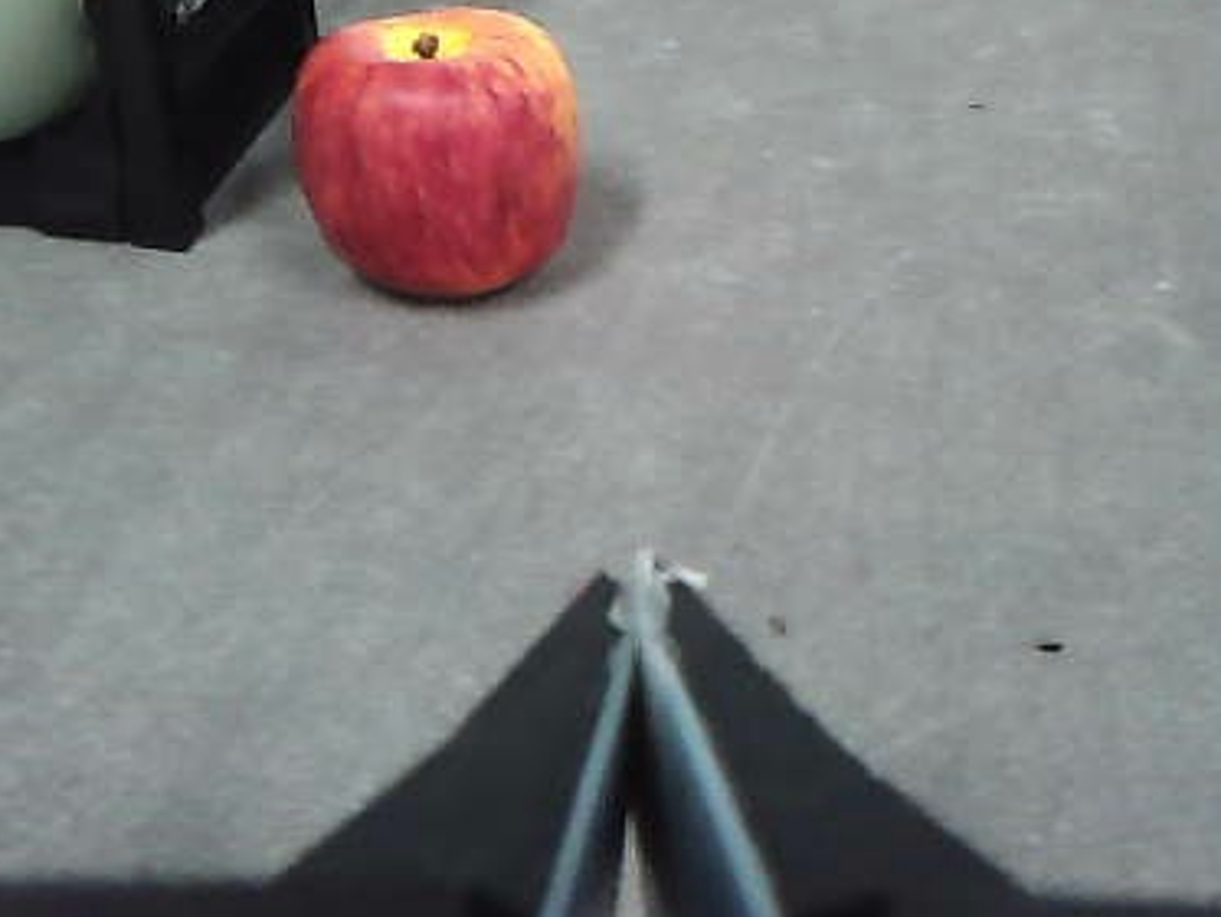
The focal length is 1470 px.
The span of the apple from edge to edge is 6.8 cm.
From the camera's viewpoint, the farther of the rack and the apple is the rack.
